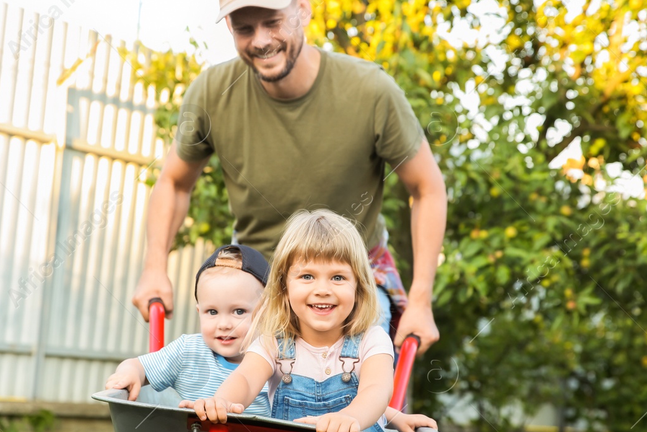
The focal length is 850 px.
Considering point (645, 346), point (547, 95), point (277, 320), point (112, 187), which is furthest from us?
point (645, 346)

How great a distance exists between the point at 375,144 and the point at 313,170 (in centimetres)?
18

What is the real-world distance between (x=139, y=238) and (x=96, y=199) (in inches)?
14.0

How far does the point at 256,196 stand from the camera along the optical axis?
2.27 m

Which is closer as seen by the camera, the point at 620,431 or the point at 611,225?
the point at 611,225

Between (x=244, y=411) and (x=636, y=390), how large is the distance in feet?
20.3

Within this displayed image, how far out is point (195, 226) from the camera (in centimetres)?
419

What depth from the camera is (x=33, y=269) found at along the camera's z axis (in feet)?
15.0

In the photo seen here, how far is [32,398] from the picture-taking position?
180 inches

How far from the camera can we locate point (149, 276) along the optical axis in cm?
216

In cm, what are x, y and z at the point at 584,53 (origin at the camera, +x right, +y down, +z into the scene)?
(126, -78, 415)

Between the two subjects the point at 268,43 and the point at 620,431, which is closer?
the point at 268,43

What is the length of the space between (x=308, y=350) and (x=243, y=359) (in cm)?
14

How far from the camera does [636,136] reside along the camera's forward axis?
4.31 meters

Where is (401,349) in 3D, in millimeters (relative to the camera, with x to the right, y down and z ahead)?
(181, 308, 1962)

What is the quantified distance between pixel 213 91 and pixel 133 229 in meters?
2.88

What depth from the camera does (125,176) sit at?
16.3 feet

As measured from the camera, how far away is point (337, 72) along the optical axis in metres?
2.25

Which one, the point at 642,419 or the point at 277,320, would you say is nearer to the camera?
the point at 277,320

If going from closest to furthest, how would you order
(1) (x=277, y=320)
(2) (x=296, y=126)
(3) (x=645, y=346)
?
(1) (x=277, y=320) < (2) (x=296, y=126) < (3) (x=645, y=346)

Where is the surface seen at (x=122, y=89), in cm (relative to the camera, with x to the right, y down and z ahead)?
(-118, -74, 499)

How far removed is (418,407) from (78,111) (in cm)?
272

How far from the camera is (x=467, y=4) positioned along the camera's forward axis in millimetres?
4204
